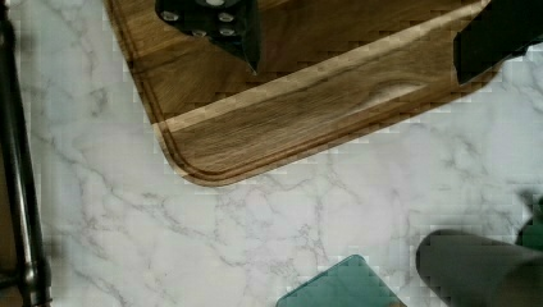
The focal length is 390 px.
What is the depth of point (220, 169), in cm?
42.3
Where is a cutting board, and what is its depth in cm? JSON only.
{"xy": [356, 72], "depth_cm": 42.2}
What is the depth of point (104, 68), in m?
0.43
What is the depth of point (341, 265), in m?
0.43
